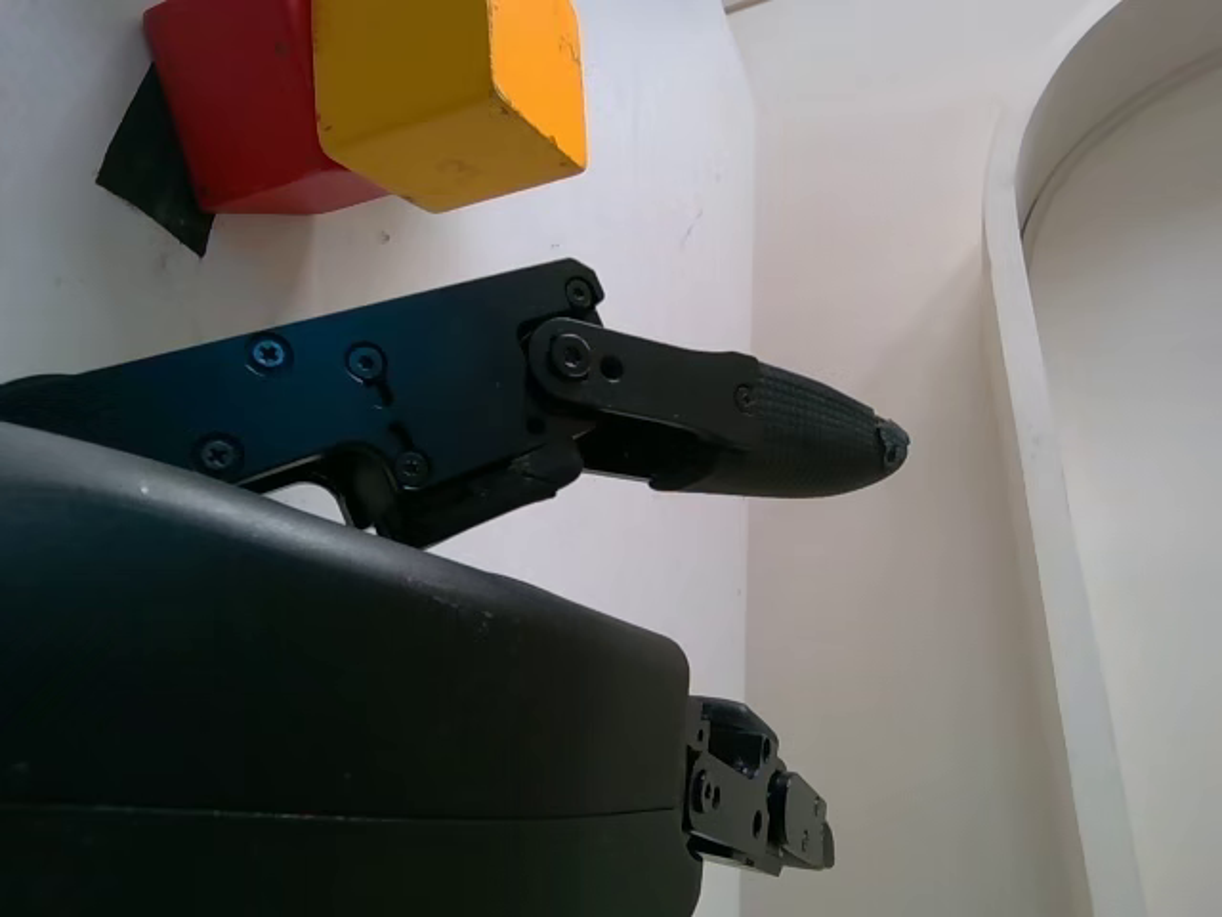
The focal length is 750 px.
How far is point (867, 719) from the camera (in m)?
0.585
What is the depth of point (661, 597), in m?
0.461
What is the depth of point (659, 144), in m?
0.540
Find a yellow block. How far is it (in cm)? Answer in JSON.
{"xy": [451, 100], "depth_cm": 15.8}
